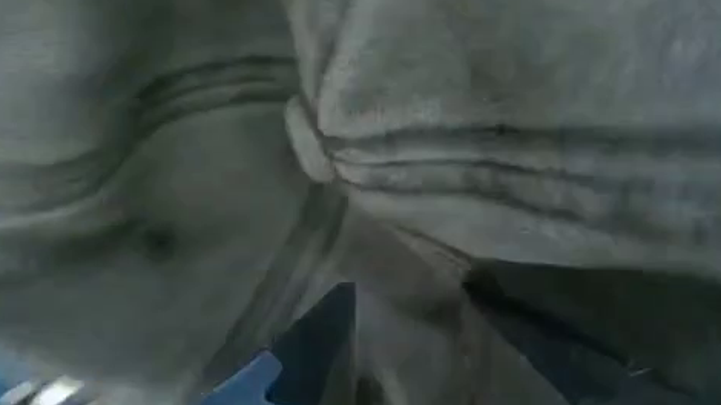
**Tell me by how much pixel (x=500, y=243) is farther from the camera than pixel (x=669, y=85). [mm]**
20 mm

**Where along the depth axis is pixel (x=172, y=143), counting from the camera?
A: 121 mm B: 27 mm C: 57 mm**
A

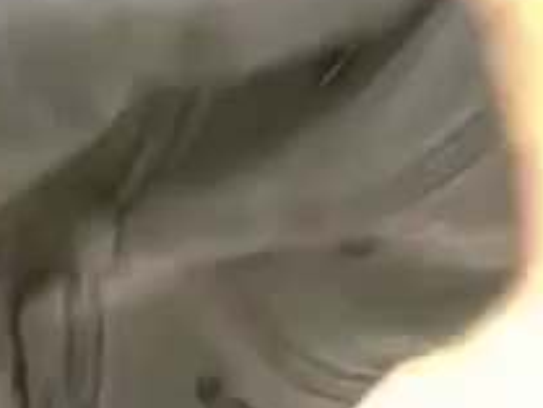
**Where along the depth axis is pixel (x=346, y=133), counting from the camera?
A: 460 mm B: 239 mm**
B

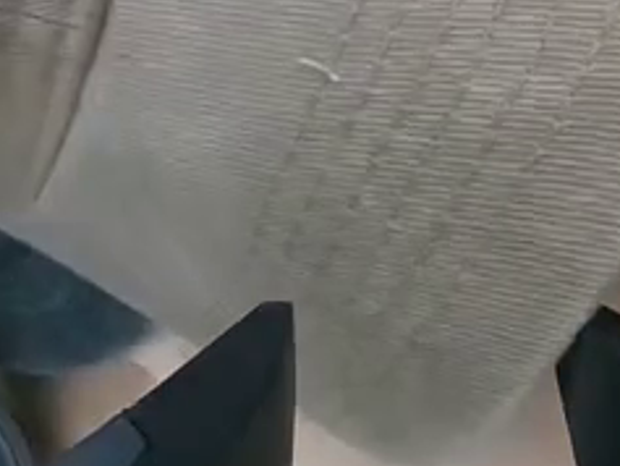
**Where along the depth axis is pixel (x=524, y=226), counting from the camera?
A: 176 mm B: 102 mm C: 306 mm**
B

